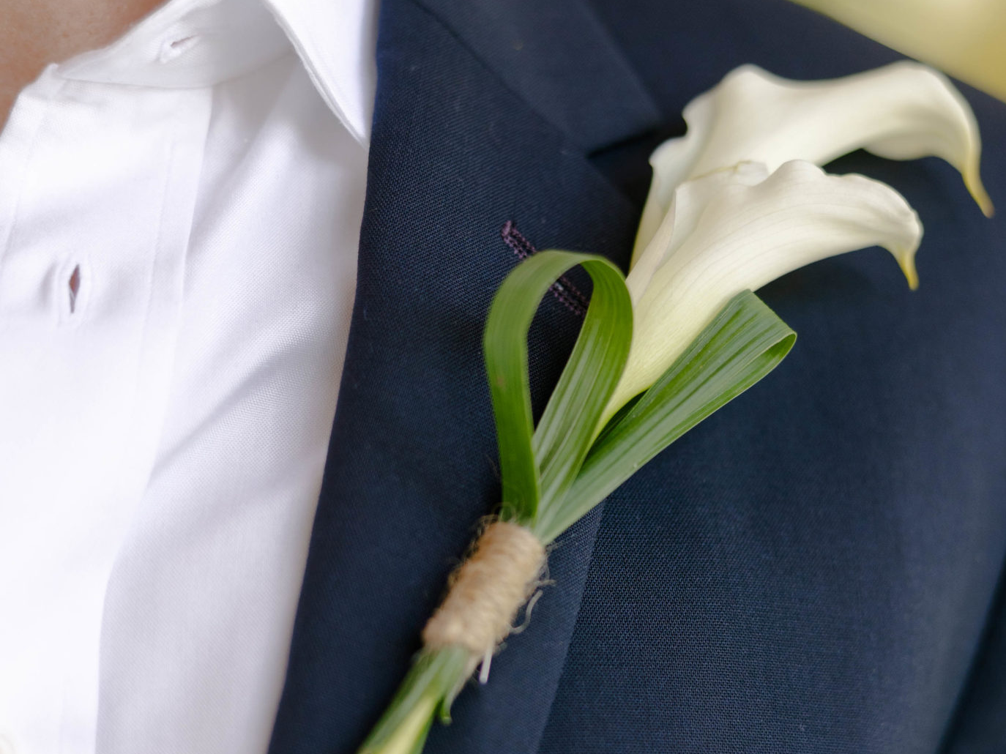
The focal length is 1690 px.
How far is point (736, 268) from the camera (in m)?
0.373
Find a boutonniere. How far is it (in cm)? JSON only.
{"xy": [647, 371], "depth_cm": 37.5}
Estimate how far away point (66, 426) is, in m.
0.400
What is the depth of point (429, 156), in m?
0.408
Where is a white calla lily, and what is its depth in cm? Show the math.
Location: (813, 129)
Edge pixels: (652, 156), (971, 110)
Apparent size = sqrt((971 - 652)^2 + (156 - 110)^2) = 322 px
True size: about 8.0 cm
Depth = focal length * true size / apparent size = 1690 * 8.0 / 322 = 42.0 cm
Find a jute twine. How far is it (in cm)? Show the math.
Location: (487, 591)
Edge pixels: (446, 648), (527, 527)
Apparent size = sqrt((527 - 446)^2 + (648 - 527)^2) = 146 px
True size: about 3.0 cm
Depth = focal length * true size / apparent size = 1690 * 3.0 / 146 = 34.7 cm
